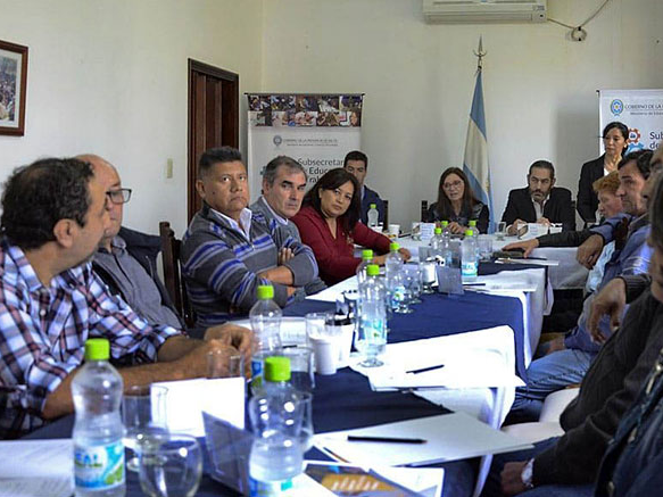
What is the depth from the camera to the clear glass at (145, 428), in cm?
127.9
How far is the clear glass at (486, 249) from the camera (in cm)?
473.8
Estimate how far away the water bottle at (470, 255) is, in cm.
380.1
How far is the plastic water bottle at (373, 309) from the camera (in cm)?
212.7
